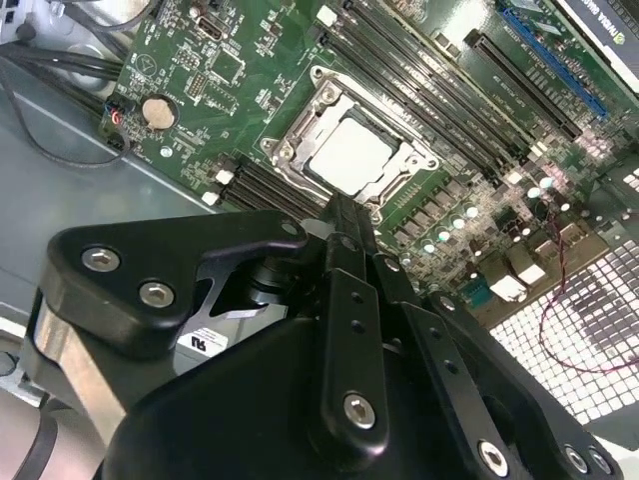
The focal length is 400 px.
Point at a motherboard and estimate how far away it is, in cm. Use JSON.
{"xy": [469, 119], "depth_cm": 24.6}
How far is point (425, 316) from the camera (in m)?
0.098
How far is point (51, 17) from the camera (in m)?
0.240
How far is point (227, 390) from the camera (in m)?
0.064
